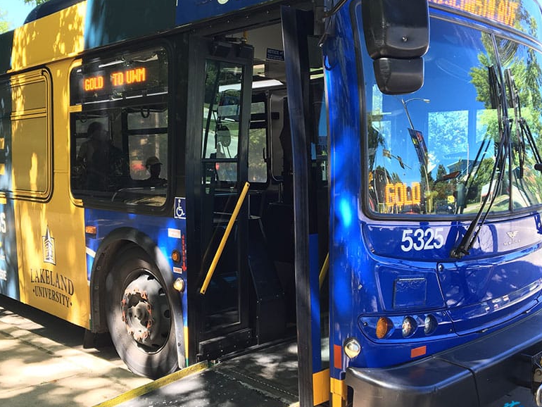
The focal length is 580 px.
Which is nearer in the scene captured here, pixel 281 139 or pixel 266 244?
pixel 266 244

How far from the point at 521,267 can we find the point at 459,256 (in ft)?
2.55

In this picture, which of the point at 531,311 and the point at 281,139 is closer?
the point at 531,311

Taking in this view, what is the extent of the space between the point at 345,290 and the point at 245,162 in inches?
62.1

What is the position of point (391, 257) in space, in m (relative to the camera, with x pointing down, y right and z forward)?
(0.29, 0.65, 3.15)

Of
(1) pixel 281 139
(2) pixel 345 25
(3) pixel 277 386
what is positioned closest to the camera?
(2) pixel 345 25

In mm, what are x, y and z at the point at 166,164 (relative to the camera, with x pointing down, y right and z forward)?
(-280, -749, 4104)

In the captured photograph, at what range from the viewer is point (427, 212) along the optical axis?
329 cm

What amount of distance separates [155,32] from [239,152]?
3.41 ft

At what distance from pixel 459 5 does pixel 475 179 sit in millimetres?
1058

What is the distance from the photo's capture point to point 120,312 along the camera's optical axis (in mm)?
4676

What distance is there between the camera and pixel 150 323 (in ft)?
14.3

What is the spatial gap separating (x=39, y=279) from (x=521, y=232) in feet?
13.9

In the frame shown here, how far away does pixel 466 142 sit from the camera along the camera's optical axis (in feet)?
11.5

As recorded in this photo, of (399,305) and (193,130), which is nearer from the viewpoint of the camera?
(399,305)

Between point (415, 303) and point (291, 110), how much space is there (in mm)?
1268

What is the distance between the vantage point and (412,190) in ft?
10.6

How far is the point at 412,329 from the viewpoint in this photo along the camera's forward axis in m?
3.23

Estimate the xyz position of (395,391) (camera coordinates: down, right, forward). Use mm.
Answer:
(929, 612, 2852)

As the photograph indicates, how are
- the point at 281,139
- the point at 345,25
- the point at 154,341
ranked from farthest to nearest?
the point at 281,139 > the point at 154,341 > the point at 345,25

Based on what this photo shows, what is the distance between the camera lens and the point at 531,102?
4054 millimetres

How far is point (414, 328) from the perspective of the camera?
323cm

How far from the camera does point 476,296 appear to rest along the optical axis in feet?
11.6
